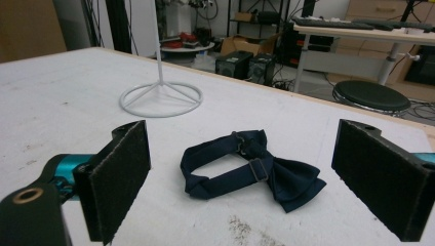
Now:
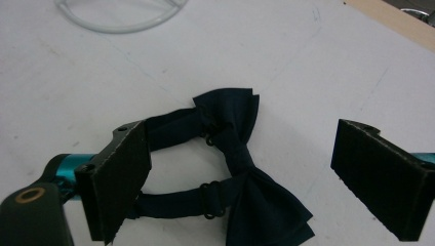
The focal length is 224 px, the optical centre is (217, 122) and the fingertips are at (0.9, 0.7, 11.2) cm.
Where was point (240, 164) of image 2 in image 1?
[266, 156]
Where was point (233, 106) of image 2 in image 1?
[251, 134]
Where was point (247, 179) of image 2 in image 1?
[274, 162]
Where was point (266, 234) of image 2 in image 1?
[297, 188]
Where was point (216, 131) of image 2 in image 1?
[246, 145]
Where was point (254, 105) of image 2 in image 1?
[263, 134]
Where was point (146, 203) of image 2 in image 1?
[212, 183]
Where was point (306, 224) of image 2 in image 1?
[317, 178]
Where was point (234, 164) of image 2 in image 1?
[263, 156]
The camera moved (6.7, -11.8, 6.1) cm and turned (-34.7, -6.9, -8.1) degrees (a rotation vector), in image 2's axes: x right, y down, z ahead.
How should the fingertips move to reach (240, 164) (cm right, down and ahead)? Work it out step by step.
Match in image 1: (266, 156)
Lens distortion: small
Without the rotation = (266, 156) rotated by (34.7, 6.9, 8.1) degrees = (306, 22)
Shift in y = 22 − 164 = -142 px
Pixels from centre = 22 − 122 = -100 px
Depth = (focal length × move down − pixels from centre × move ahead) / shift = (224 × (-11.8) − (-100) × 6.1) / (-142) = (-2643.2 − (-610)) / (-142) = -2033.2 / (-142) = 14.3 cm
Right of the camera = (x − centre x) × depth / focal length = (240 − 217) × 14.3 / 224 = 1.5 cm
Down from the camera = (y − centre y) × depth / focal length = (164 − 122) × 14.3 / 224 = 2.7 cm
Offset = (right, down, depth) − fingertips = (1.5, 2.7, 14.3) − (0.9, 0.7, 11.2) = (0.6, 2.0, 3.1) cm
Is that point where the fingertips would close? no
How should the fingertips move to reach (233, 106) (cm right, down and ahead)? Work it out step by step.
Match in image 1: (251, 134)
Lens distortion: small
Without the rotation = (251, 134) rotated by (34.7, 6.9, 8.1) degrees = (297, -9)
Shift in y = -9 − 106 = -115 px
Pixels from centre = -9 − 122 = -131 px
Depth = (focal length × move down − pixels from centre × move ahead) / shift = (224 × (-11.8) − (-131) × 6.1) / (-115) = (-2643.2 − (-799.1)) / (-115) = -1844.1 / (-115) = 16.0 cm
Right of the camera = (x − centre x) × depth / focal length = (233 − 217) × 16.0 / 224 = 1.1 cm
Down from the camera = (y − centre y) × depth / focal length = (106 − 122) × 16.0 / 224 = -1.1 cm
Offset = (right, down, depth) − fingertips = (1.1, -1.1, 16.0) − (0.9, 0.7, 11.2) = (0.2, -1.8, 4.8) cm
Is that point where the fingertips would close? no
